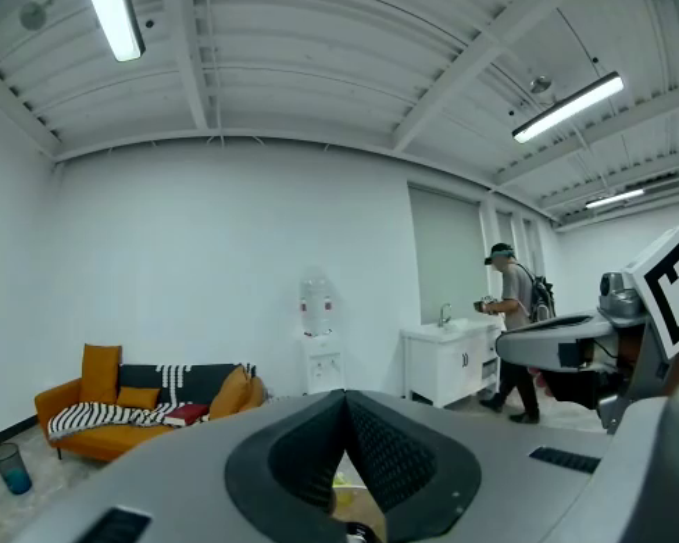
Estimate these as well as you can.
Query: What depth does the camera see point (461, 178) at?
a) 1.4 m b) 5.4 m c) 2.7 m
Result: c
Query: How far from point (470, 299) is point (372, 118)?
a) 0.5 m b) 2.4 m c) 5.2 m d) 1.1 m
Result: b
Query: Distance, point (461, 178) to point (257, 207)?
a) 2.8 m b) 1.0 m c) 4.8 m d) 1.6 m
Result: a
Query: Report the depth value at point (403, 378).
a) 1.1 m b) 1.9 m
Result: b
Query: Which is at less depth: point (342, 178) or point (257, 207)?
a) point (257, 207) b) point (342, 178)
Result: a
Query: depth of point (260, 350)
a) 0.4 m b) 1.6 m c) 0.2 m d) 0.8 m
Result: b
Query: How far is point (372, 118) from where the picture was taken?
a) 1.9 m b) 3.7 m c) 7.3 m
Result: a
Query: Point (403, 378) is how far from point (342, 178)?
a) 1.3 m b) 3.5 m c) 0.8 m d) 2.2 m
Result: d
